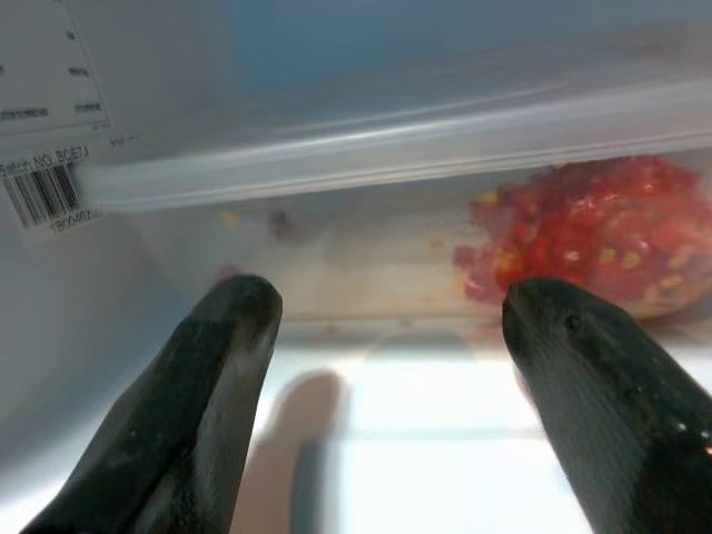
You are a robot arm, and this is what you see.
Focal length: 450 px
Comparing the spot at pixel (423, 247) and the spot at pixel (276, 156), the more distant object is the spot at pixel (423, 247).
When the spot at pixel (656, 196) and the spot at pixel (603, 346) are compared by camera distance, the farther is the spot at pixel (656, 196).
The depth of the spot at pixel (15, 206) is 4.5in.
